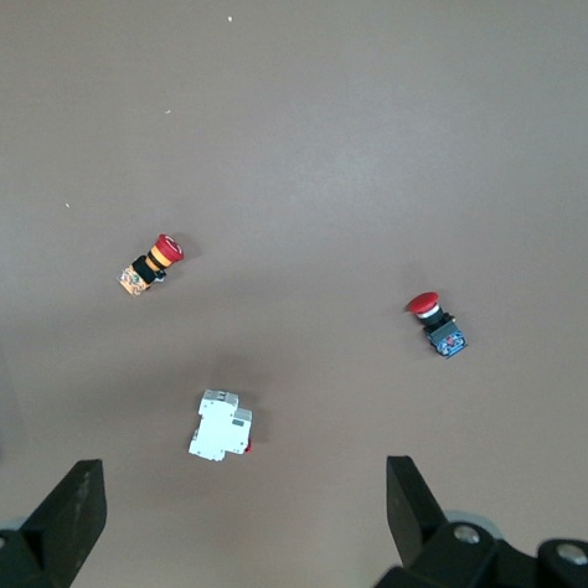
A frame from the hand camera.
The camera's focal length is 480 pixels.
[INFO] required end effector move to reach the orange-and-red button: Left 137 mm, then up 42 mm, then forward 411 mm.
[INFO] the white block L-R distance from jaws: Left 53 mm.
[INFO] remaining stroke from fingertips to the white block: 408 mm.
